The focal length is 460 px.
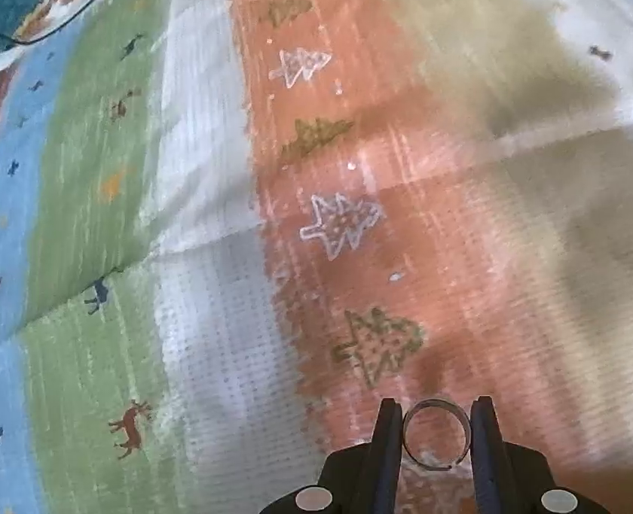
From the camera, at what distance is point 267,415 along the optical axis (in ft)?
0.65

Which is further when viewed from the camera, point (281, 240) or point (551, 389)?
point (281, 240)

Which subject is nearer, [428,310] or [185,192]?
[428,310]

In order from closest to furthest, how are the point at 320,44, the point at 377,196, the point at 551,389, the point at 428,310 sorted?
the point at 551,389
the point at 428,310
the point at 377,196
the point at 320,44

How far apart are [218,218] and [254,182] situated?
0.092ft

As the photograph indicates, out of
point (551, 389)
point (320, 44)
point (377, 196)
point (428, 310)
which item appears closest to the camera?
point (551, 389)

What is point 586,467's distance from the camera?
15.6cm

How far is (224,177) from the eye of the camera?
0.876 ft

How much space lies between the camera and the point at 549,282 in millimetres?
195

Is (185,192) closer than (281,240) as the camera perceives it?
No

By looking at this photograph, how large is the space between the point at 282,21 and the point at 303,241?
19.3cm

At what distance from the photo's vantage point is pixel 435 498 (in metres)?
0.17

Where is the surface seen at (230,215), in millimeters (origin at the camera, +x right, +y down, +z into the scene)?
(-47, -23, 252)

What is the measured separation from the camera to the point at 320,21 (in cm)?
31.3

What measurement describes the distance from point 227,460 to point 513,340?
0.464 feet

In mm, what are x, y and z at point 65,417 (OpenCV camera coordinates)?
(-154, 86, 233)

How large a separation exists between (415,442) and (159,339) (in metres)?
0.14

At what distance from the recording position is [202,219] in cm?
25.6

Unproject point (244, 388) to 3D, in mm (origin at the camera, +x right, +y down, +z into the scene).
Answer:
(-35, 60, 208)

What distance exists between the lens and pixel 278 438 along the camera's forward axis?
19.3 cm

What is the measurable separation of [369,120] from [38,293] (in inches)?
9.57

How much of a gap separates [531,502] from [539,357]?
128 mm

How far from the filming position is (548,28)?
0.856ft
